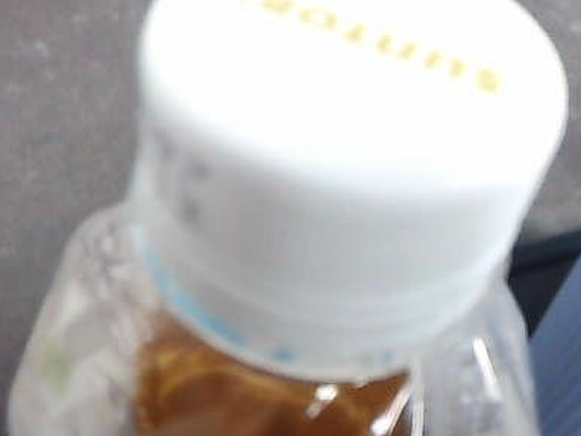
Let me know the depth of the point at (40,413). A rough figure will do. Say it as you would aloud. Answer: Eighteen centimetres
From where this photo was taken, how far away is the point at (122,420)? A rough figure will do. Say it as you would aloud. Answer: Ten centimetres
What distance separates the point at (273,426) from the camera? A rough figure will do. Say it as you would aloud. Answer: Nineteen centimetres
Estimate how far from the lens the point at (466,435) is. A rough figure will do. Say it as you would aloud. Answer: Nine centimetres
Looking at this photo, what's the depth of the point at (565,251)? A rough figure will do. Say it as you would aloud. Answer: Thirty-two centimetres
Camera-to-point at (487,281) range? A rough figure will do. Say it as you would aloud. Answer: Thirty centimetres
